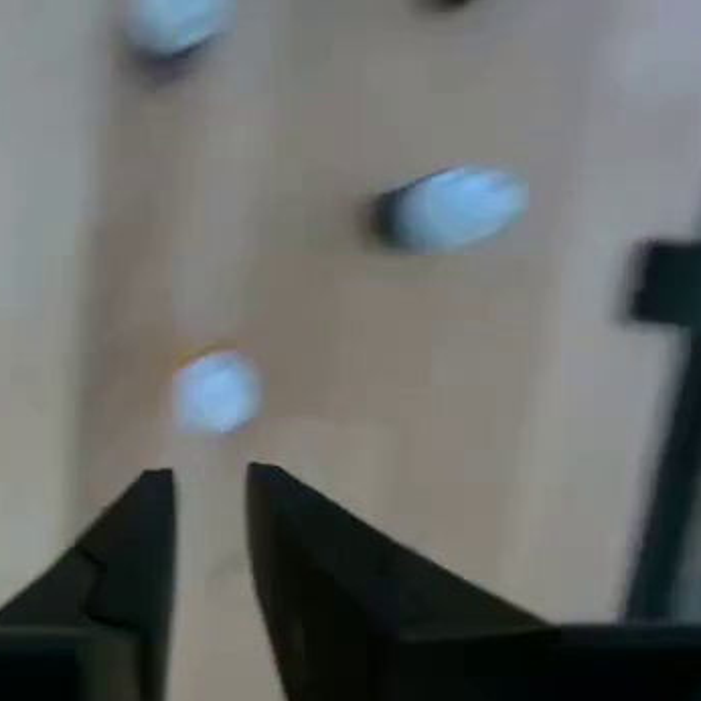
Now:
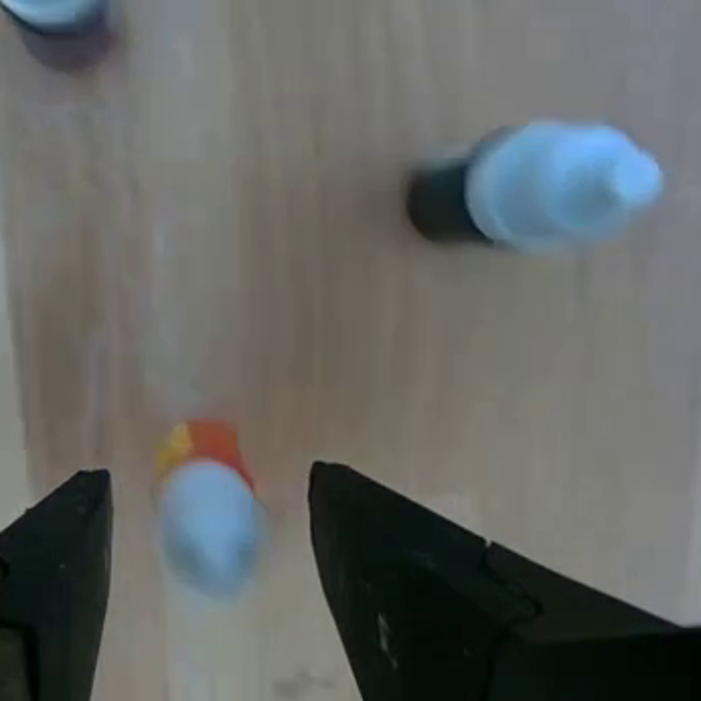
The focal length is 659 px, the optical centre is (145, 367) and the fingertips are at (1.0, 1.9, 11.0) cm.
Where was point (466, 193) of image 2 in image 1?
[394, 214]
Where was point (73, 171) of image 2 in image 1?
[148, 156]
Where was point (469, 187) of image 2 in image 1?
[396, 211]
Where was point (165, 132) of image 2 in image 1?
[215, 142]
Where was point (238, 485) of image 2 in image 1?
[235, 362]
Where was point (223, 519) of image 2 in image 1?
[223, 381]
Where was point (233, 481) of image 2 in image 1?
[232, 360]
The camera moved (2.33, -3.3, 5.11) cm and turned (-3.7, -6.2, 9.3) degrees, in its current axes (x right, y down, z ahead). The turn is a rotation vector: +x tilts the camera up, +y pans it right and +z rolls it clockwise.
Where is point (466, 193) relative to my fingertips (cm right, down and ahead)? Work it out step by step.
Same point in image 1: (394, 214)
Lens distortion: small
With the camera's turn undone = (394, 214) rotated by (3.7, 6.2, -9.3) degrees = (451, 113)
Parallax in y = 113 - 193 = -80 px
Pixels from centre = 113 - 367 = -254 px
Depth = (focal length * move down - pixels from centre * move ahead) / parallax = (659 * (-3.3) - (-254) * 5.11) / (-80) = (-2174.7 - (-1297.94)) / (-80) = -876.76 / (-80) = 11.0 cm
Right of the camera = (x - centre x) * depth / focal length = (466 - 145) * 11.0 / 659 = 5.4 cm
Down from the camera = (y - centre y) * depth / focal length = (193 - 367) * 11.0 / 659 = -2.9 cm
From the fingertips = (right, down, depth) - fingertips = (5.4, -2.9, 11.0) - (1.0, 1.9, 11.0) = (4.4, -4.8, 0.0) cm
Is that point where the fingertips would close? no
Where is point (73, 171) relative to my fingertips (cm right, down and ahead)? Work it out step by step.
Same point in image 1: (148, 156)
Lens distortion: small
With the camera's turn undone = (148, 156) rotated by (3.7, 6.2, -9.3) degrees = (182, 104)
Parallax in x = 182 - 73 = 109 px
Pixels from centre = 182 - 145 = 37 px
Depth = (focal length * move right - pixels from centre * move ahead) / parallax = (659 * 2.33 - 37 * 5.11) / 109 = (1535.47 - 189.07) / 109 = 1346.4 / 109 = 12.4 cm
Right of the camera = (x - centre x) * depth / focal length = (73 - 145) * 12.4 / 659 = -1.4 cm
Down from the camera = (y - centre y) * depth / focal length = (171 - 367) * 12.4 / 659 = -3.7 cm
From the fingertips = (right, down, depth) - fingertips = (-1.4, -3.7, 12.4) - (1.0, 1.9, 11.0) = (-2.4, -5.6, 1.4) cm
Is that point where the fingertips would close? no
